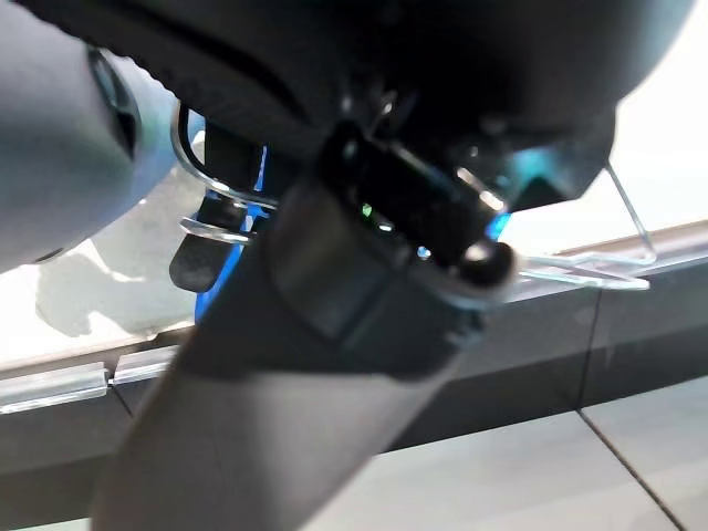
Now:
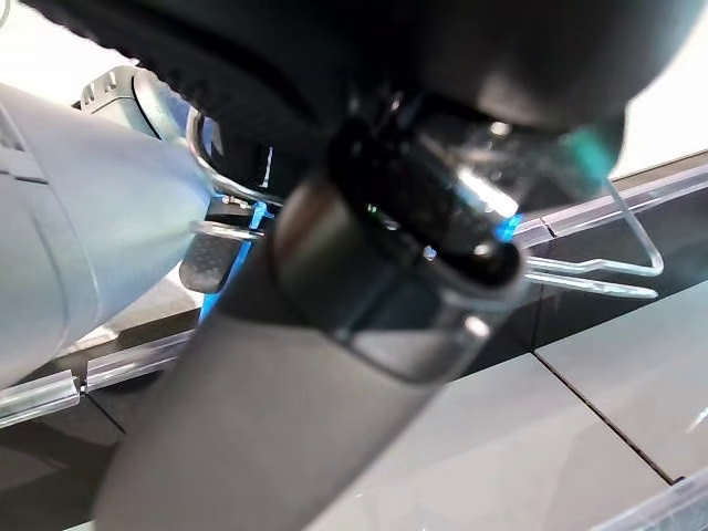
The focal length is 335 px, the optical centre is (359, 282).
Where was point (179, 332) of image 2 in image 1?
hidden
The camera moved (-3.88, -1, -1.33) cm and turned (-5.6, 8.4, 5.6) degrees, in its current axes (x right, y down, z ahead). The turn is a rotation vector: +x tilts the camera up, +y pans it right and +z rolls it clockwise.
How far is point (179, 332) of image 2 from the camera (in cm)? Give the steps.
In image 1: hidden, so can't triangulate
Estimated depth ≈ 55.7 cm
